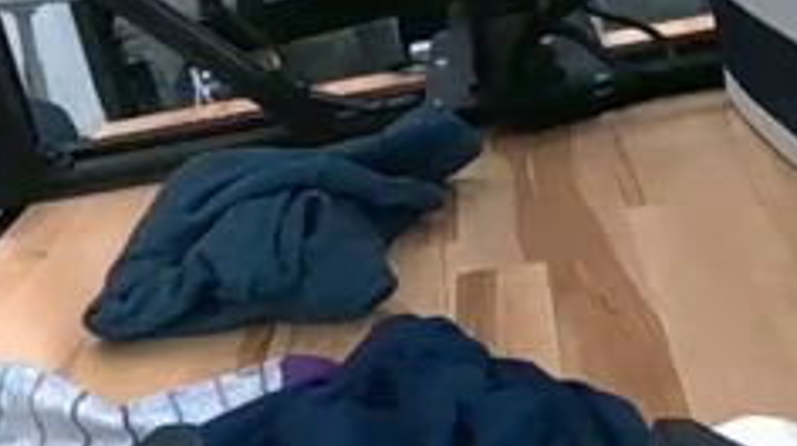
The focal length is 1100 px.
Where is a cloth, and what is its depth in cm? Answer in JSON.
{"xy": [261, 238], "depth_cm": 56.0}
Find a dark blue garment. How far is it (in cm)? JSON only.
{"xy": [440, 413], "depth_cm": 32.9}
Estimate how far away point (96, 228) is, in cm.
72.5
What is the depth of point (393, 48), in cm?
107.9
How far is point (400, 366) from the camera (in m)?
0.368
